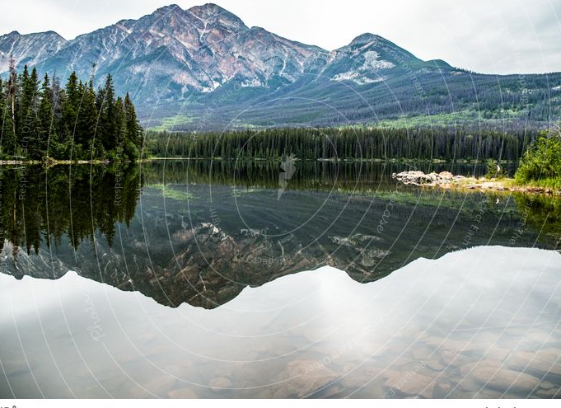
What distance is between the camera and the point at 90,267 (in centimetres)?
1064

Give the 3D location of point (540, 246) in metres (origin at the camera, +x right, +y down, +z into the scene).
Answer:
(8.97, 1.45, 15.19)

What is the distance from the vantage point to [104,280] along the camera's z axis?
9.80 meters

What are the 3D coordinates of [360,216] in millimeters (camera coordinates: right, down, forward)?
(4012, 622, 22226)

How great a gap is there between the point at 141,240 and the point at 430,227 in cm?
1231

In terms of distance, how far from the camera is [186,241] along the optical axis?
14685 millimetres

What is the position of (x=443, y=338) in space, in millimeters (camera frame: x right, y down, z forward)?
(2670, 2198, 7253)

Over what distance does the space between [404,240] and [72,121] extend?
5878 centimetres

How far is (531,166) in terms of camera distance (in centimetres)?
4242

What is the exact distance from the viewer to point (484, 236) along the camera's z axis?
1768 cm

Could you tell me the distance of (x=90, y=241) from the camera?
13426 millimetres

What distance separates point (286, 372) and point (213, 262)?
20.5ft

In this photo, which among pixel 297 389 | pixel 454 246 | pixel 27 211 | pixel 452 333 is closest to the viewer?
pixel 297 389

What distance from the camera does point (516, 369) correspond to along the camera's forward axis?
6.23 m

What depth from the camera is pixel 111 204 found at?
2223cm

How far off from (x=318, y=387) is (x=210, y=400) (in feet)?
4.66

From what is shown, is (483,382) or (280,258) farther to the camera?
(280,258)

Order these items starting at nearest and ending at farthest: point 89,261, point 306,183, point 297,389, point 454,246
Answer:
point 297,389 < point 89,261 < point 454,246 < point 306,183

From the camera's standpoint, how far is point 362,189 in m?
39.2

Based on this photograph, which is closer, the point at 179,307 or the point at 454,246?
the point at 179,307

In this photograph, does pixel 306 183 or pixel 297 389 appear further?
pixel 306 183

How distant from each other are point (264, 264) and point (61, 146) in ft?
184

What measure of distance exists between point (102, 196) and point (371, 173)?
163ft
